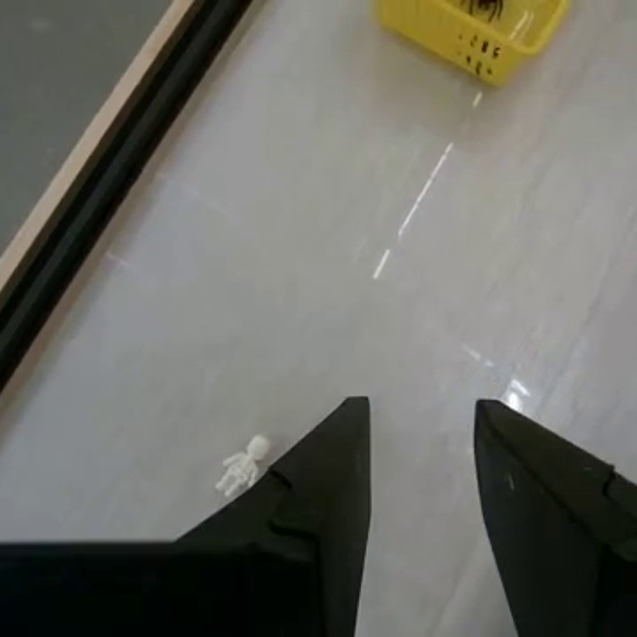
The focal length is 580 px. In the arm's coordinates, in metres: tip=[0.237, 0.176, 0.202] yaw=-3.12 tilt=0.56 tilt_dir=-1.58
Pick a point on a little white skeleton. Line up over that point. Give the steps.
Little white skeleton: at (245, 468)
Going straight down, the gripper lands at: (387, 440)
Gap right in the image ≈ -0.075 m
Gap up in the image ≈ -0.014 m
Image right, in the arm's axes = (cos(yaw), sin(yaw)) = (cos(-3.12), sin(-3.12)) = (-1.000, -0.022)
Image up, in the arm's axes = (-sin(yaw), cos(yaw)) = (0.022, -1.000)
Move = gap right * image right + gap up * image up = -0.075 * (-1.000, -0.022) + (-0.014) * (0.022, -1.000) = (0.075, 0.016) m
Goal = tip + move = (0.237, 0.176) + (0.075, 0.016) = (0.312, 0.192) m
Distance to move = sqrt(0.075^2 + 0.016^2) = 0.077 m
Lined up already (within 0.02 m)? 0.077 >= 0.02, so no
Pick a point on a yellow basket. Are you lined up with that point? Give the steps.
Yellow basket: at (487, 41)
Going straight down, the gripper lands at: (387, 440)
Gap right in the image ≈ 0.054 m
Gap up in the image ≈ 0.209 m
Image right, in the arm's axes = (cos(yaw), sin(yaw)) = (cos(-3.12), sin(-3.12)) = (-1.000, -0.022)
Image up, in the arm's axes = (-sin(yaw), cos(yaw)) = (0.022, -1.000)
Move = gap right * image right + gap up * image up = 0.054 * (-1.000, -0.022) + 0.209 * (0.022, -1.000) = (-0.049, -0.210) m
Goal = tip + move = (0.237, 0.176) + (-0.049, -0.210) = (0.188, -0.034) m
Distance to move = sqrt((-0.049)^2 + (-0.210)^2) = 0.216 m
Lined up (within 0.02 m)? 0.216 >= 0.02, so no
